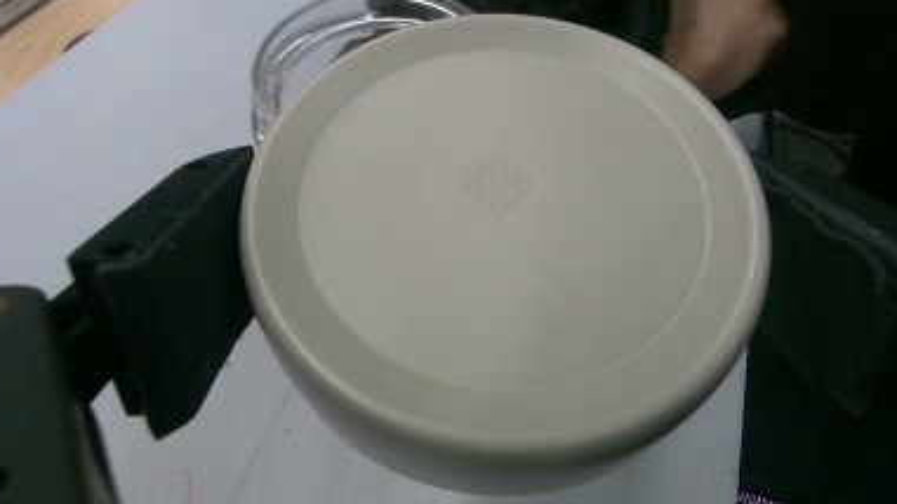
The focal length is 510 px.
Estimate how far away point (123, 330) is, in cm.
6.4
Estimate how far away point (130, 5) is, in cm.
41.4
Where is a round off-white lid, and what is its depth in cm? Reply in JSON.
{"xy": [505, 234], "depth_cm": 7.6}
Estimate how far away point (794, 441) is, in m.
0.226
